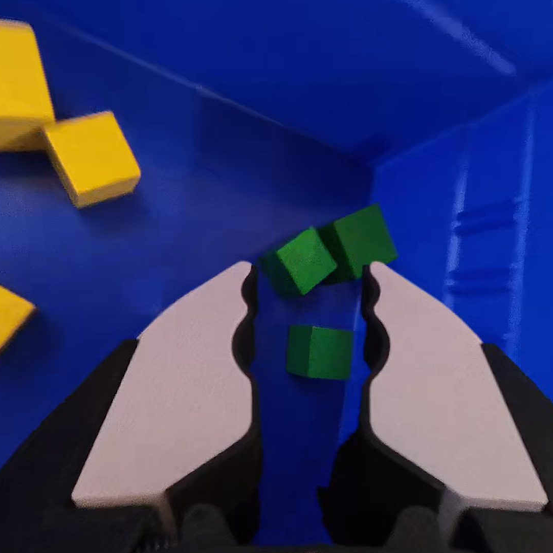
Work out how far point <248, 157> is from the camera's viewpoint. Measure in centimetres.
17.7 cm
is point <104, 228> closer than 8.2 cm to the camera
nope
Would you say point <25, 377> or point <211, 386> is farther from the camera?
point <25, 377>
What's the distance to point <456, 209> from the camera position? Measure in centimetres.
15.5 cm
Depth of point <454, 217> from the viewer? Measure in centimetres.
15.5 cm
